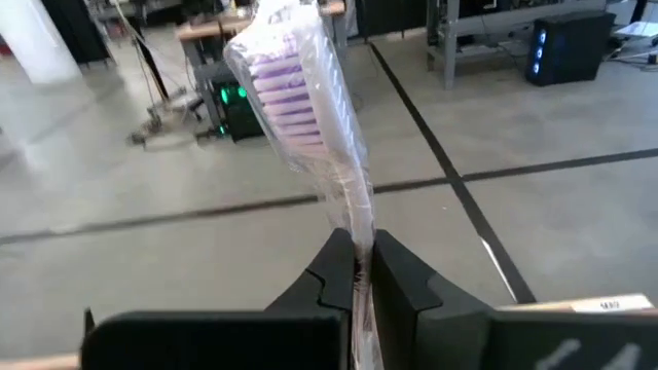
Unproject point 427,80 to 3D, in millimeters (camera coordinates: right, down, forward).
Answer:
(938, -1015, 3200)

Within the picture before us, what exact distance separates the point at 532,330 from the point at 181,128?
10.967 ft

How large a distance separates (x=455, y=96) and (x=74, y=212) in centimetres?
296.1

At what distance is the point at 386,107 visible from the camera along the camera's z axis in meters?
2.82

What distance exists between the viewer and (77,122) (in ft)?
11.56

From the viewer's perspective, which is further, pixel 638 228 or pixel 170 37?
pixel 170 37

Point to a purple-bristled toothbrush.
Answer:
(307, 113)

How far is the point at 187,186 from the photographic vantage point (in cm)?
222.5

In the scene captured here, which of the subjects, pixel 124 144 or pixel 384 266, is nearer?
pixel 384 266

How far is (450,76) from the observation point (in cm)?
291.1

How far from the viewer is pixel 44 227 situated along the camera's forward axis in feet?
6.75

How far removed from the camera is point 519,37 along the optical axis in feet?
9.88

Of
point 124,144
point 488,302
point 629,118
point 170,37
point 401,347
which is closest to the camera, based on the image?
point 401,347

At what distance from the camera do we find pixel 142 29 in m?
2.83

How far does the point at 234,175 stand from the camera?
2.27 m

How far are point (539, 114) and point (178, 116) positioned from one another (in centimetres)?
306.0

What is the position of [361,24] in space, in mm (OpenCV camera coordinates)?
(435, -2203, 4522)

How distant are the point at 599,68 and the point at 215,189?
3.35 meters
